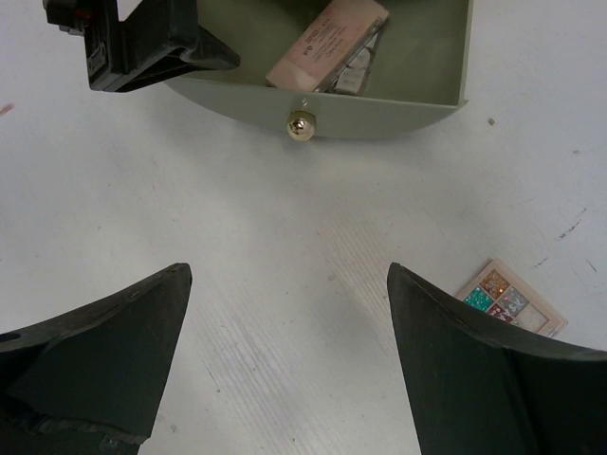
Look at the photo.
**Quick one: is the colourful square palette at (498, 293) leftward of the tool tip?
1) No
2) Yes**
1

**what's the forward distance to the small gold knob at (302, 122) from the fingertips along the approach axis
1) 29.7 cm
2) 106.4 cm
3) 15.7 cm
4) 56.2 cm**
3

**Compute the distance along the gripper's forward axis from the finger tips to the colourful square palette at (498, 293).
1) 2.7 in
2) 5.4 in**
1

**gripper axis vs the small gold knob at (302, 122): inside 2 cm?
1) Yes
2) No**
2

